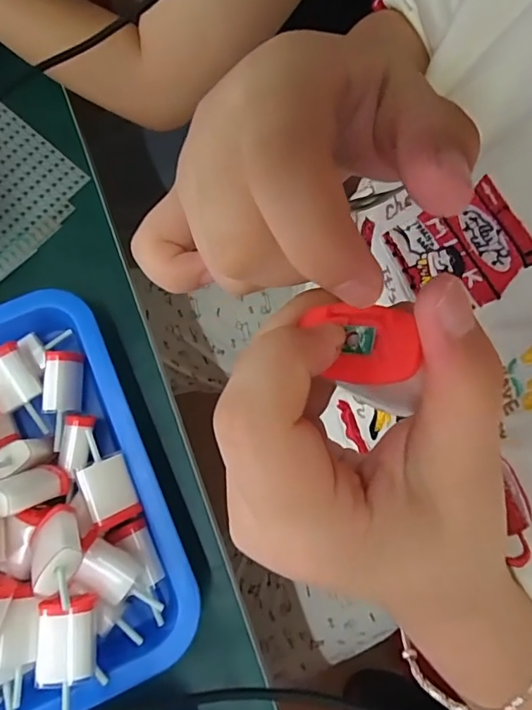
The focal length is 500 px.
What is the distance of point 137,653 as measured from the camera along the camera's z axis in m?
0.328

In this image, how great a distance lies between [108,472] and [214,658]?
14.8cm

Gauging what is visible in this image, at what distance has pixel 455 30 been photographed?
210 millimetres

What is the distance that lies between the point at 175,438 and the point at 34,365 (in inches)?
4.60

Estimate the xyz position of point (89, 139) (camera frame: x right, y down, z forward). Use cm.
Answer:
(-28.7, -35.5, 77.2)

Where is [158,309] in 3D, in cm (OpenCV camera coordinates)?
(-12.5, -5.8, 56.8)

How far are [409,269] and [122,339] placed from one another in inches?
10.03

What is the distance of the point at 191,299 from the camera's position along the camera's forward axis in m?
0.560

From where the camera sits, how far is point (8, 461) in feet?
1.074

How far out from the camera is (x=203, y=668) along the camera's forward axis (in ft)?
1.164

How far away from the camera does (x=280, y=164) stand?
94 mm

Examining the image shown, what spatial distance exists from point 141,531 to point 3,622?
90 mm

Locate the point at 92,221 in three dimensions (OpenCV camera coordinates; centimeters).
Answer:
(-14.6, -11.6, 40.6)

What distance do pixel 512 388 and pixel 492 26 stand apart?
0.148 m

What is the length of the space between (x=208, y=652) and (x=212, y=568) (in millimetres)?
53

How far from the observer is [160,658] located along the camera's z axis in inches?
12.72

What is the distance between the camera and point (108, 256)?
1.344ft

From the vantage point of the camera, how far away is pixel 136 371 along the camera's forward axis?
38.9cm
